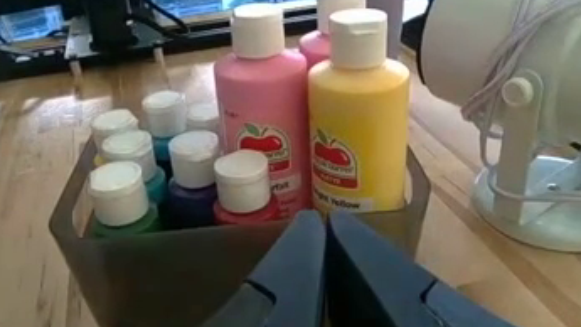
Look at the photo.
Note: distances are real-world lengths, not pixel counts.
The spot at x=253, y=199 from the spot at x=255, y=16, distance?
Approx. 9.0 centimetres

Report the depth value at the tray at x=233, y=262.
Approx. 27.1 centimetres

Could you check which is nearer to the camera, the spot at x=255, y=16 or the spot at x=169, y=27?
The spot at x=255, y=16

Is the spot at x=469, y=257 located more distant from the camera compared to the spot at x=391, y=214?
Yep

